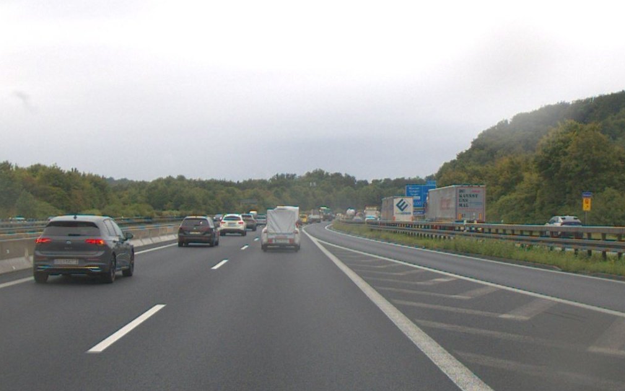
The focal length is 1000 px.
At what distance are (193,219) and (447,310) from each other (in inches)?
1287

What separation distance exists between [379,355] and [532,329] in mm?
3373

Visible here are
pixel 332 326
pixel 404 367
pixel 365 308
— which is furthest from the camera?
pixel 365 308

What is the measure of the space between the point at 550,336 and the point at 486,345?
1607mm

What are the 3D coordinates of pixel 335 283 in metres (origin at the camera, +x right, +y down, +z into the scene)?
(0.53, 1.96, 23.31)

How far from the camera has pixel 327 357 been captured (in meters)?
10.9

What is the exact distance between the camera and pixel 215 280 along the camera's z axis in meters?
23.8

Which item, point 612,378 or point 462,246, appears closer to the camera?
point 612,378

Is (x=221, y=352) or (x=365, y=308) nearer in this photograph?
(x=221, y=352)

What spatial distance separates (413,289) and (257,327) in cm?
839

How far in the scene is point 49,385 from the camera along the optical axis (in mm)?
8967

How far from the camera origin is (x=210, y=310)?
53.4ft

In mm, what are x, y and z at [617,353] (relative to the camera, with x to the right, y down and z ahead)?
(3489, 1723, 11387)

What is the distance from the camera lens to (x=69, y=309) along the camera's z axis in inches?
631

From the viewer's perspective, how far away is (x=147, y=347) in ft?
38.6

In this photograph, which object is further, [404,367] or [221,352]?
[221,352]

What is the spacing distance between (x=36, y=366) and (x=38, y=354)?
2.74 feet

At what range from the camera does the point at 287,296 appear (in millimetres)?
19370

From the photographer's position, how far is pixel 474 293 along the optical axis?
20.6m

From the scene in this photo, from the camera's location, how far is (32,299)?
708 inches

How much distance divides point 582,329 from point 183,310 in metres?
6.30

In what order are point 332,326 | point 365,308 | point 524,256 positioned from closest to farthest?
1. point 332,326
2. point 365,308
3. point 524,256

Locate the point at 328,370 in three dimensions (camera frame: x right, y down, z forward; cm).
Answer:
(16, 167, 996)
